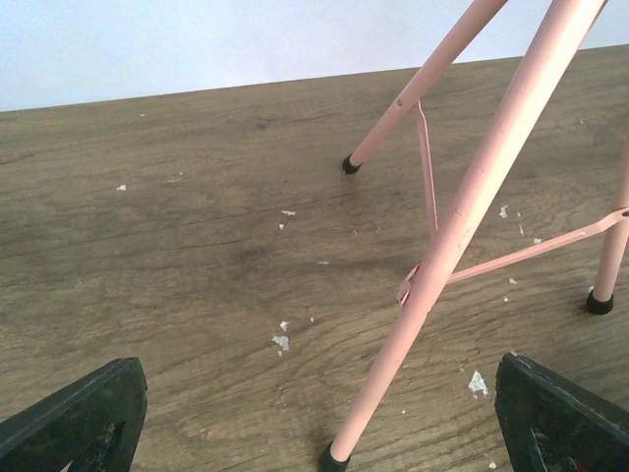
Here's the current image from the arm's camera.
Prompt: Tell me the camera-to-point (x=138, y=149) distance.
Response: Approximately 45.2 centimeters

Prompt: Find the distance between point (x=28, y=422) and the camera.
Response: Approximately 6.2 centimeters

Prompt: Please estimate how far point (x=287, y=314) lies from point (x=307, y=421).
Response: Approximately 8.9 centimeters

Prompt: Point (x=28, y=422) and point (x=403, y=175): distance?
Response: Approximately 42.3 centimeters

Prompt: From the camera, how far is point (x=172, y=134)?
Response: Approximately 47.0 centimeters

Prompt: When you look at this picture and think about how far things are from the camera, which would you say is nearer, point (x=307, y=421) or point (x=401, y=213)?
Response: Point (x=307, y=421)

